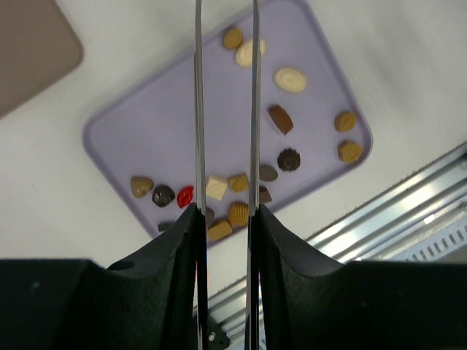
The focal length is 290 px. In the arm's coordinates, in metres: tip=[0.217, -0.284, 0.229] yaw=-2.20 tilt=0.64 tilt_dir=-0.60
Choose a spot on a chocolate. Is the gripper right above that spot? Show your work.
Chocolate: at (289, 157)
Spot straight below the gripper: (232, 151)
Error right in the image ≈ 0.067 m
Error up in the image ≈ -0.004 m
Image right, in the arm's axes = (cos(yaw), sin(yaw)) = (cos(-2.20), sin(-2.20)) = (-0.589, -0.808)
Image up, in the arm's axes = (-sin(yaw), cos(yaw)) = (0.808, -0.589)
Move = error right * image right + error up * image up = 0.067 * (-0.589, -0.808) + (-0.004) * (0.808, -0.589) = (-0.043, -0.052) m
Target = tip + move = (0.217, -0.284) + (-0.043, -0.052) = (0.174, -0.336) m
Distance to move = sqrt((-0.043)^2 + (-0.052)^2) = 0.067 m
Lined up (within 0.02 m)? 0.067 >= 0.02, so no
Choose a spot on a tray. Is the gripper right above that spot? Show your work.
Tray: at (141, 135)
Spot straight below the gripper: (232, 151)
Error right in the image ≈ -0.112 m
Error up in the image ≈ 0.020 m
Image right, in the arm's axes = (cos(yaw), sin(yaw)) = (cos(-2.20), sin(-2.20)) = (-0.589, -0.808)
Image up, in the arm's axes = (-sin(yaw), cos(yaw)) = (0.808, -0.589)
Move = error right * image right + error up * image up = -0.112 * (-0.589, -0.808) + 0.020 * (0.808, -0.589) = (0.082, 0.079) m
Target = tip + move = (0.217, -0.284) + (0.082, 0.079) = (0.299, -0.205) m
Distance to move = sqrt(0.082^2 + 0.079^2) = 0.114 m
Lined up (within 0.02 m)? 0.114 >= 0.02, so no
